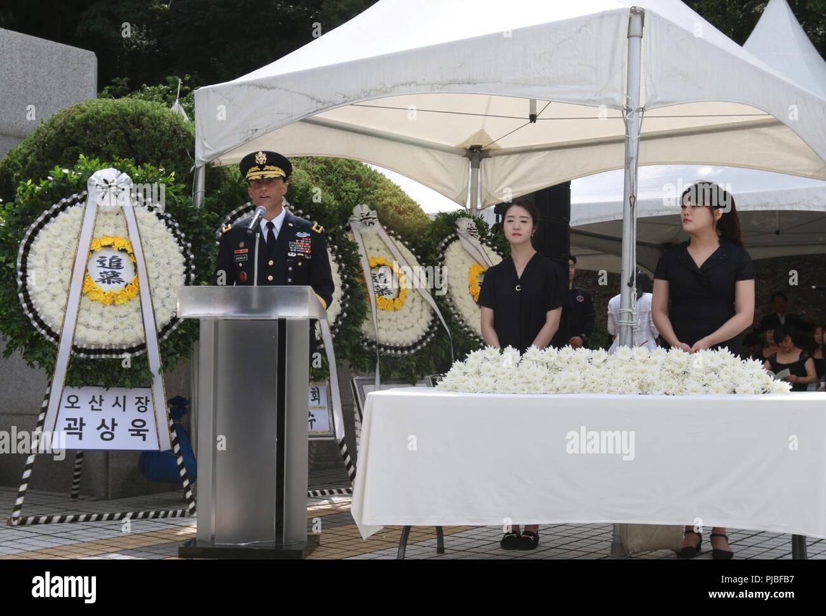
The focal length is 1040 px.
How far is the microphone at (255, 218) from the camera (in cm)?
457.0
